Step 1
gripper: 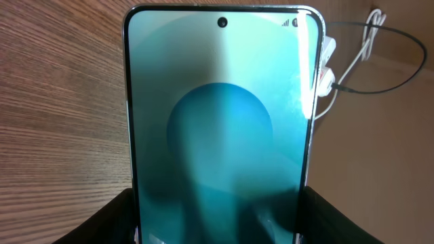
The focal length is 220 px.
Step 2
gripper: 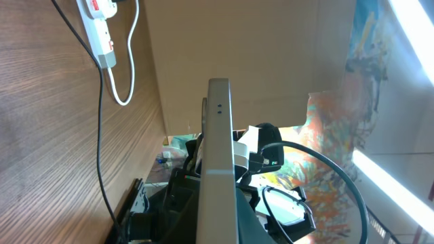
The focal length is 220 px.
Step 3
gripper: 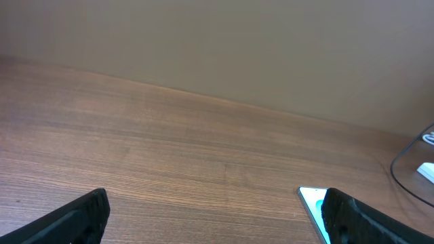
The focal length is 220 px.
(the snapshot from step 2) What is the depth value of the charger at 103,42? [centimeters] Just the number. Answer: 45.6
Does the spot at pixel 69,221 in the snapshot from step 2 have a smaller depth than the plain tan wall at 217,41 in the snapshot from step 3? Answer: Yes
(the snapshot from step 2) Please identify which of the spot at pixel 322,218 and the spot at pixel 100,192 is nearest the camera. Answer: spot at pixel 100,192
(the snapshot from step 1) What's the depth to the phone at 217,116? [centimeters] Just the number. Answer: 7.6
